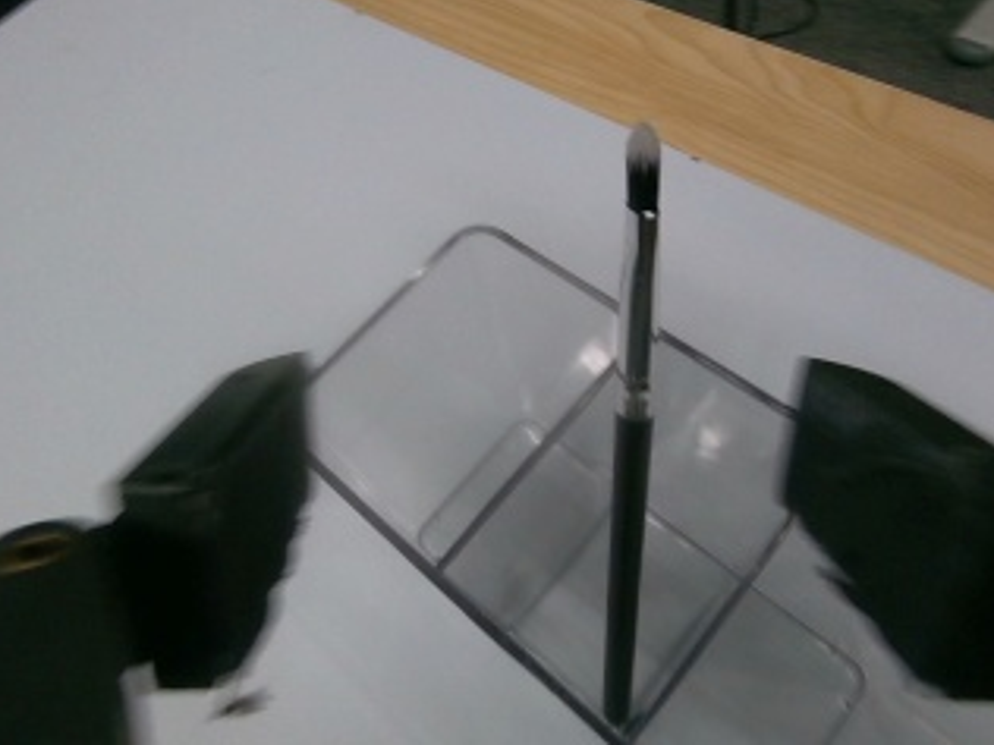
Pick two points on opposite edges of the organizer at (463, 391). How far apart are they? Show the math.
Real size ≈ 11.5 cm
Opposite edges: (498, 639), (739, 377)
Apparent size = √((739 - 498)² + (639 - 377)²) = 356 px
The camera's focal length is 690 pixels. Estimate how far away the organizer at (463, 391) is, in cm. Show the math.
Depth = focal length · real size / apparent size = 690 · 11.5 / 356 = 22.3 cm
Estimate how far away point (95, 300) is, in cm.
29.1
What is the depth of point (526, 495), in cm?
22.1
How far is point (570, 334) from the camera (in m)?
0.247
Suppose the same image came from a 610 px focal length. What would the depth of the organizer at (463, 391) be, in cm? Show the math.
Depth = focal length · real size / apparent size = 610 · 11.5 / 356 = 19.7 cm
